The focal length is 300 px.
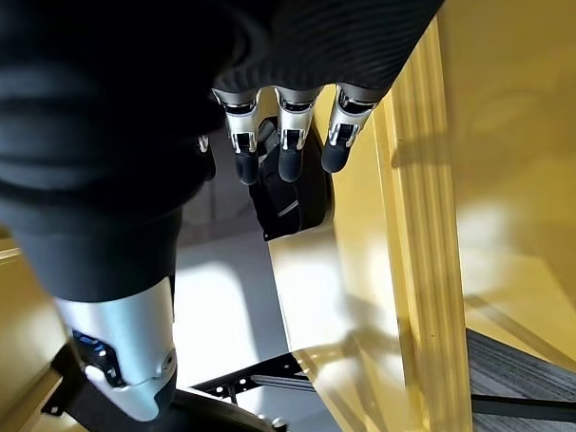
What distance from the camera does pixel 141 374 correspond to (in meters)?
0.075

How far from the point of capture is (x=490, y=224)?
53.8 cm

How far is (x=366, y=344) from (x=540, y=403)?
0.330 meters

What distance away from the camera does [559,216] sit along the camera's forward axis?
0.433 metres

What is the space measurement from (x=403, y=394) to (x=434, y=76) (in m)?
0.231

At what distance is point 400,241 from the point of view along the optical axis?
208 mm

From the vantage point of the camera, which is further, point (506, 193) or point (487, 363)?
point (487, 363)

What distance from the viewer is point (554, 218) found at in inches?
17.35

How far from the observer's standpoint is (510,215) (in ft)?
1.649

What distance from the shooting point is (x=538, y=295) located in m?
0.473

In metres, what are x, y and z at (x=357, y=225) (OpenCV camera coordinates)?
(0.059, 0.008, 0.256)

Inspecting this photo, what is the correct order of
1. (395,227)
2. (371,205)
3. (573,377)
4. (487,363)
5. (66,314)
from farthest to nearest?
(487,363), (573,377), (371,205), (395,227), (66,314)

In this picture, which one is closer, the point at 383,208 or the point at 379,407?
the point at 383,208

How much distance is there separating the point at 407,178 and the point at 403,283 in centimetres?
7.4

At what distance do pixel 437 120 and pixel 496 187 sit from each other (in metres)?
0.405

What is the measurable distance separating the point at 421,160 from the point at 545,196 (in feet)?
1.238

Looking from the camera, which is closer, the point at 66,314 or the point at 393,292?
the point at 66,314

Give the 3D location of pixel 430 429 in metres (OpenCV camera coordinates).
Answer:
(0.105, 0.159, 0.218)

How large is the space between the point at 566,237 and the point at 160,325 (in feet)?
1.802

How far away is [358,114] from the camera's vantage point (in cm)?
12.4

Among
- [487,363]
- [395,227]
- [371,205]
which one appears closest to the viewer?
[395,227]

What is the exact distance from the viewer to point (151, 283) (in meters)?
0.066

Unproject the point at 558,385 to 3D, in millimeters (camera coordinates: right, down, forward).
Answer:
(568, 357, 623)
